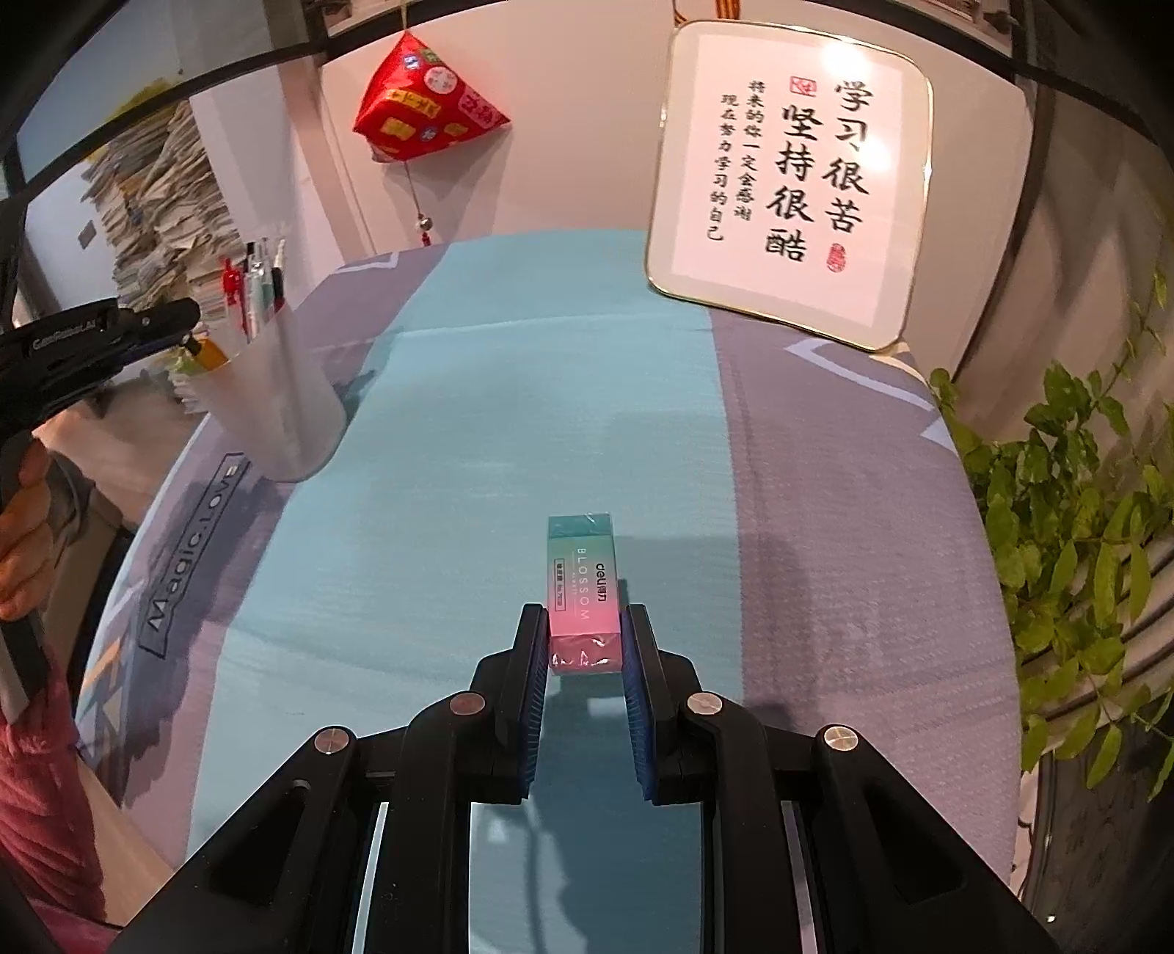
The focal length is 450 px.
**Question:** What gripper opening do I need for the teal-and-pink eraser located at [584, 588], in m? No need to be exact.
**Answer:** 0.02 m

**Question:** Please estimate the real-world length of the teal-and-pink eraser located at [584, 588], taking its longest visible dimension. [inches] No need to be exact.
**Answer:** 2 in

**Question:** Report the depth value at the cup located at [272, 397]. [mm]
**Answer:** 199 mm

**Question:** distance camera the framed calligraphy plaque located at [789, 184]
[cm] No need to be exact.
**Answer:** 23 cm

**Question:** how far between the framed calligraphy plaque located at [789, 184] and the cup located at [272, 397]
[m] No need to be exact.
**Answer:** 0.35 m

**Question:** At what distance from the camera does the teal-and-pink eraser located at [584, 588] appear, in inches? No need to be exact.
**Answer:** 5 in

